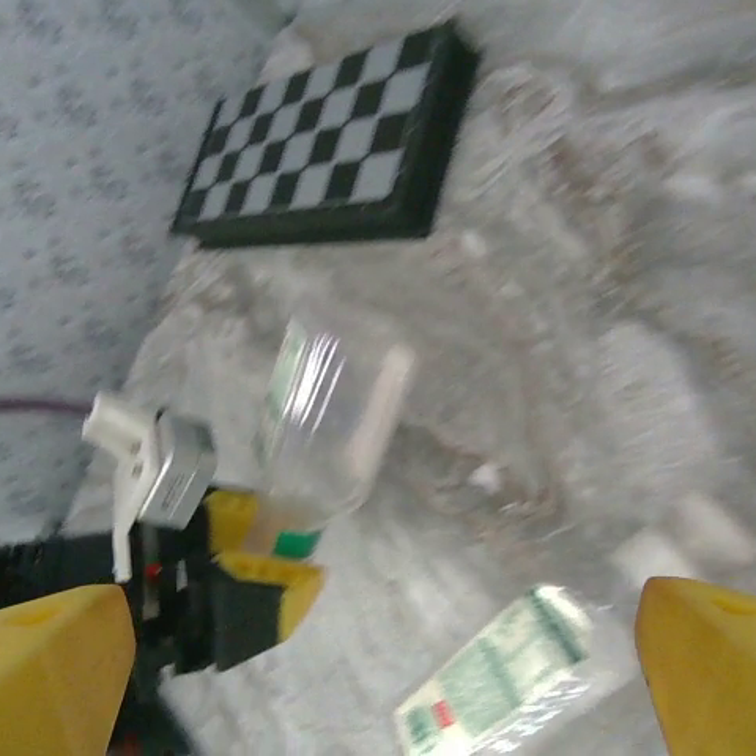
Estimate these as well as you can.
Report the green-labelled bottle at x=503, y=693's offset above or below the gripper's aim line in the end effector's frame. In cm, please.
19.2 cm down
what's the forward distance to the green-labelled bottle at x=503, y=693 from the fingertips along the gripper's axis
In cm, please.
13.3 cm
Tell me the sideways offset of the green-labelled bottle at x=503, y=693 relative to the end effector. In cm, please.
6.0 cm to the right
